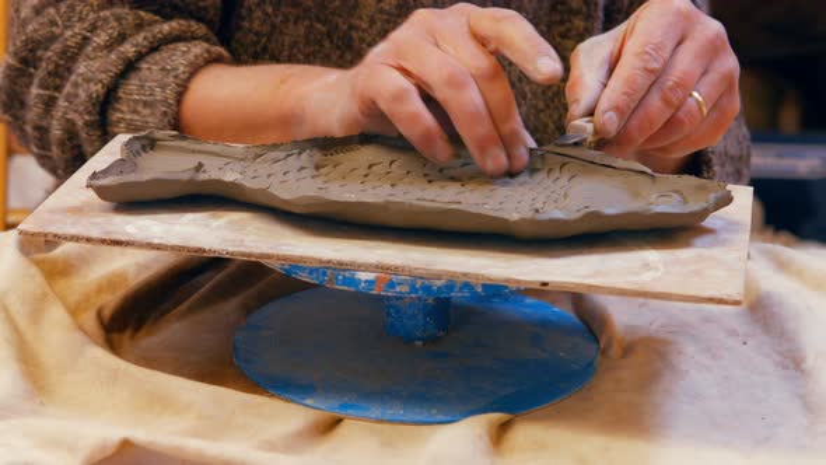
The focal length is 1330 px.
Along its longest axis, the wooden board @ [416, 254] measures 38.2 cm.
The estimated length of the blue banding wheel is 21.8 cm.
The length of the clay fish shape is about 35.8 cm.
The distance between the lens and the clay fish shape is 75.3 cm.
